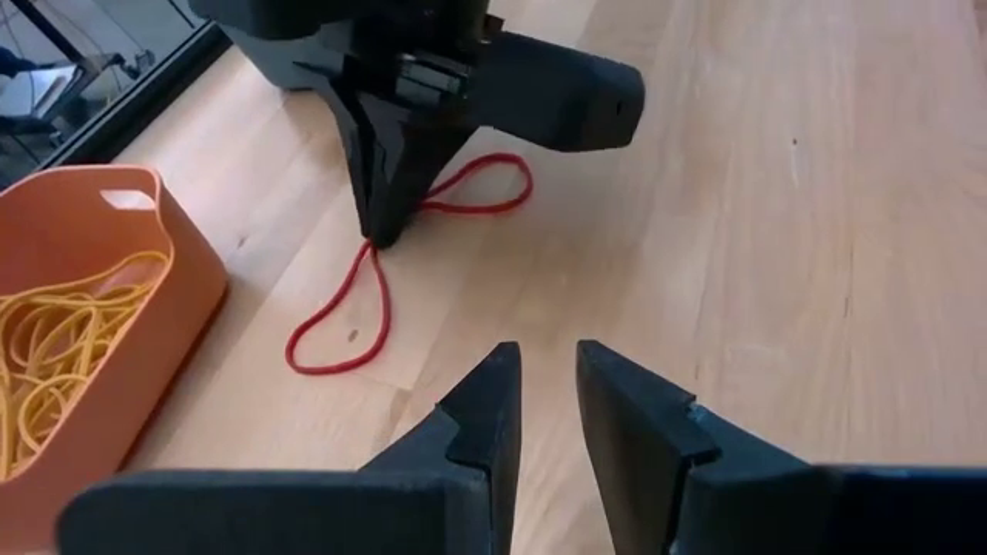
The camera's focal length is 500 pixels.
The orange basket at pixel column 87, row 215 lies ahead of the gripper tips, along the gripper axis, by 14.2 centimetres.
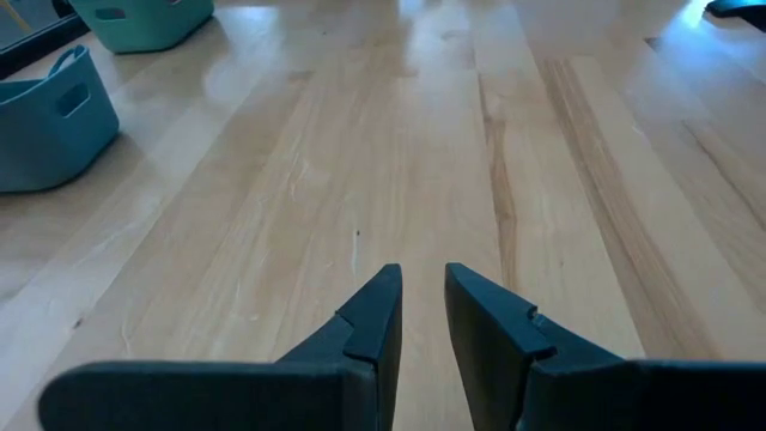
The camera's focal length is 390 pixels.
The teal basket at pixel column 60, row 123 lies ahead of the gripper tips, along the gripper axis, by 14.4 centimetres.
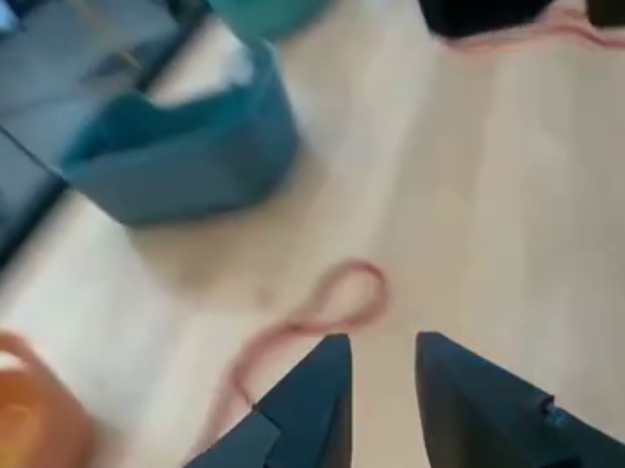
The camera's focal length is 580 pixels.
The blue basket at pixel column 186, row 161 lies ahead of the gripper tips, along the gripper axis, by 23.6 centimetres.
